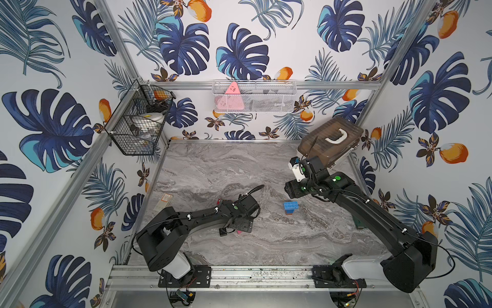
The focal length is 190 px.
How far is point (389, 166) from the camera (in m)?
0.909
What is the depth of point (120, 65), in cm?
83.9
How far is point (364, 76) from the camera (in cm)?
93.8
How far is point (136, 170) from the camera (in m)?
0.971
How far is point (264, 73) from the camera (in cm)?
92.8
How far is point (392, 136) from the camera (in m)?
0.889
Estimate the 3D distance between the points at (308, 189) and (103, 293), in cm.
86.3
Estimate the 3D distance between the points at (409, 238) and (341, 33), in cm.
79.6
